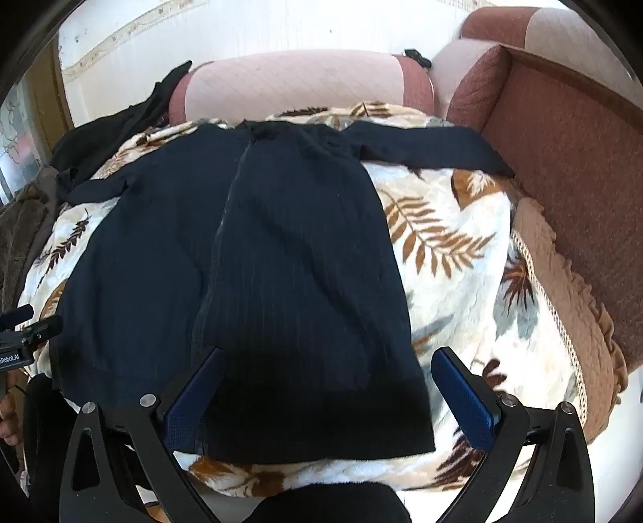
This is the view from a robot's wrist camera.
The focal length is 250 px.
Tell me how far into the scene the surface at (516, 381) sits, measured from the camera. 154 mm.
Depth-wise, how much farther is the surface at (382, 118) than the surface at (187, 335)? 291 mm.
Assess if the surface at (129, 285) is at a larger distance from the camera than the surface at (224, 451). Yes.
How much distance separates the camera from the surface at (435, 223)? 265 mm.
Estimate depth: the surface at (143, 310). 178 mm.
